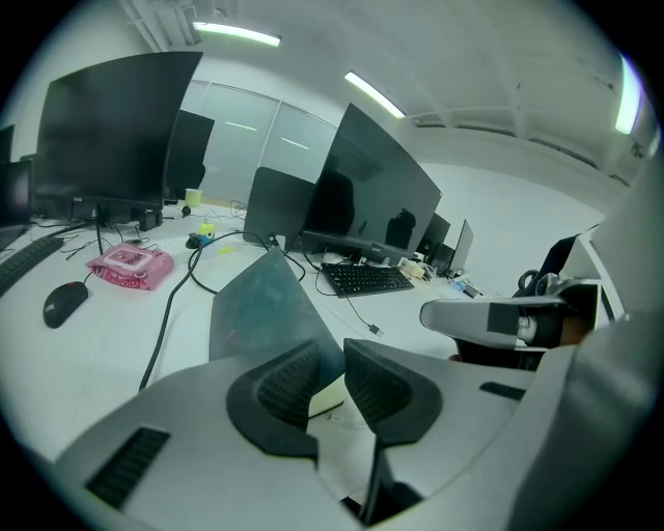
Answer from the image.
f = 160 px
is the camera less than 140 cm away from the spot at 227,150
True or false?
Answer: false
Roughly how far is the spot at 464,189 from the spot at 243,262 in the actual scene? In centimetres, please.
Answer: 360.7 cm
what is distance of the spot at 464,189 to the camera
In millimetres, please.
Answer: 2292 mm
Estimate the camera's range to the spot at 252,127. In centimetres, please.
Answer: 200.0 cm
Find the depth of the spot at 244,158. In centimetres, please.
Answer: 218.6 cm
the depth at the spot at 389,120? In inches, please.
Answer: 114.9 in
